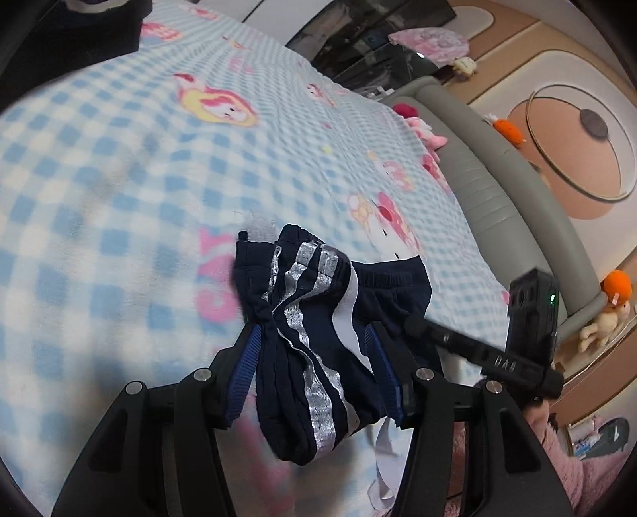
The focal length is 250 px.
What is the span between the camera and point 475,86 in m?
0.98

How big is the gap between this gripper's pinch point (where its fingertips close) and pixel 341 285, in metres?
0.03

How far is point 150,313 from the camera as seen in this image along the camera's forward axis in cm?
8.2

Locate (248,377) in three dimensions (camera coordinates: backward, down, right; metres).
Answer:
(-0.086, 0.045, -0.025)

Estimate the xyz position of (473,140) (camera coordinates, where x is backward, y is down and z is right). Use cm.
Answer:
(-88.6, -59.3, 78.2)

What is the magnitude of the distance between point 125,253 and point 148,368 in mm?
52

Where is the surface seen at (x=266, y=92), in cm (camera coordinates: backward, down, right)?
(-35.4, -30.4, -8.3)

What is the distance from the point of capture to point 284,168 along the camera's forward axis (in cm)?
22.6

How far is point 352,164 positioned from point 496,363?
39.4 cm

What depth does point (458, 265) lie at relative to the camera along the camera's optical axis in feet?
1.47

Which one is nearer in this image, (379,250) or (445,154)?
(379,250)

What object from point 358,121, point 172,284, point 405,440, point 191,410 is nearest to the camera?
point 191,410

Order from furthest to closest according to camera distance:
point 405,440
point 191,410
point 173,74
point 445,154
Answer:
1. point 445,154
2. point 173,74
3. point 405,440
4. point 191,410

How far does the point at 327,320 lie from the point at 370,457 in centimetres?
10.0

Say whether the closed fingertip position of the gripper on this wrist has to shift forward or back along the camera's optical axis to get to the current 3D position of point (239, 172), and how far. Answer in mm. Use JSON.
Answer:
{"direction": "forward", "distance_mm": 43}

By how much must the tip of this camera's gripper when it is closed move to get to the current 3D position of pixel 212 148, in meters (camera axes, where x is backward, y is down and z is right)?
(-0.032, -0.123, -0.076)

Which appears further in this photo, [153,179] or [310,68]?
[310,68]

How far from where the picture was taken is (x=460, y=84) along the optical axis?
41.81 inches

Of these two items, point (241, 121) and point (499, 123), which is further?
point (499, 123)

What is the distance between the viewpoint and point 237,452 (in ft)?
0.24

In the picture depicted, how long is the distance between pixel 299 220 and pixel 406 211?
1.217 feet

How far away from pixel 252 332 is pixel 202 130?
0.17 m

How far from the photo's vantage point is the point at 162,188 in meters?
0.12

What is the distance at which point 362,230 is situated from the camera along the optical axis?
297 millimetres

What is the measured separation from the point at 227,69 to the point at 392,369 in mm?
483

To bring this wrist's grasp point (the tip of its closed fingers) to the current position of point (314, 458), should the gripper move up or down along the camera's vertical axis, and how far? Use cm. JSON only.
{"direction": "down", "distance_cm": 5.7}

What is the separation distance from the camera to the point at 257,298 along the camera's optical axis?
11.7 cm
